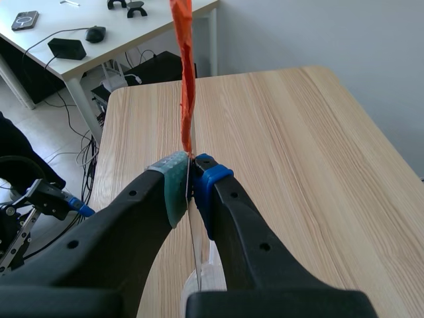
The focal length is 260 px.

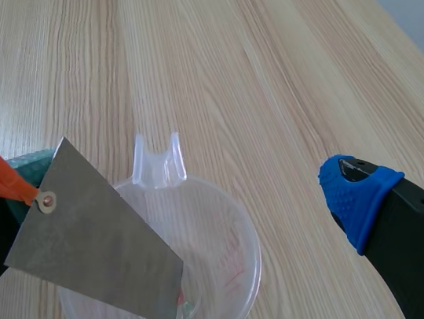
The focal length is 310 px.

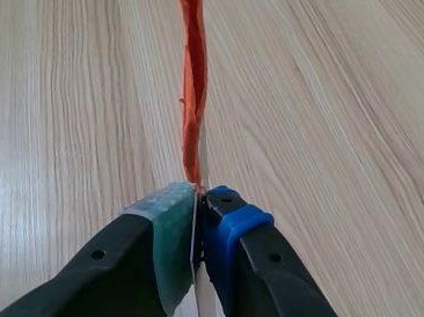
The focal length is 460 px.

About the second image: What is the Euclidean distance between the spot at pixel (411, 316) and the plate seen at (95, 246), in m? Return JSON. {"answer_m": 0.095}
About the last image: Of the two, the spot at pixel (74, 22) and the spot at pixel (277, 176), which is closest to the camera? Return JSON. {"answer": "spot at pixel (277, 176)"}
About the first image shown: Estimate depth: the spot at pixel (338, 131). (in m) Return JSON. {"answer_m": 0.560}
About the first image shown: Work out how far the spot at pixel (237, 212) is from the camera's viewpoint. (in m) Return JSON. {"answer_m": 0.079}
